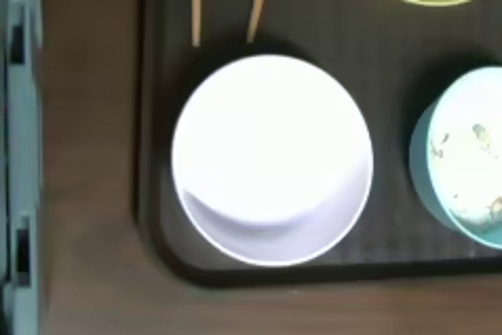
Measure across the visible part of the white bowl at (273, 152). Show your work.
Actual span ≈ 12.0 cm
Opposite edges: (272, 55), (272, 264)
Apparent span = 264 - 55 = 209 px
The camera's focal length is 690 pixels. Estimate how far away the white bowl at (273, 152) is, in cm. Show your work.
Depth = focal length * actual span / apparent span = 690 * 12.0 / 209 = 39.6 cm
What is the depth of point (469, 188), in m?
0.48
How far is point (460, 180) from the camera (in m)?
0.48
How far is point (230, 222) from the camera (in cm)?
41.4
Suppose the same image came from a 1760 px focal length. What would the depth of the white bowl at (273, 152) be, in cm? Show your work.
Depth = focal length * actual span / apparent span = 1760 * 12.0 / 209 = 101.1 cm
